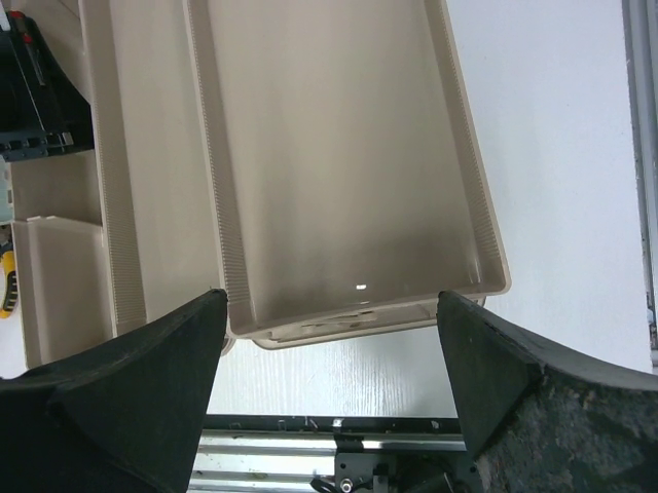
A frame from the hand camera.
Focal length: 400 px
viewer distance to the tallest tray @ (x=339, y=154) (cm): 28.3
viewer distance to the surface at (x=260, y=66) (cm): 29.5
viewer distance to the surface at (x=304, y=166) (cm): 28.5
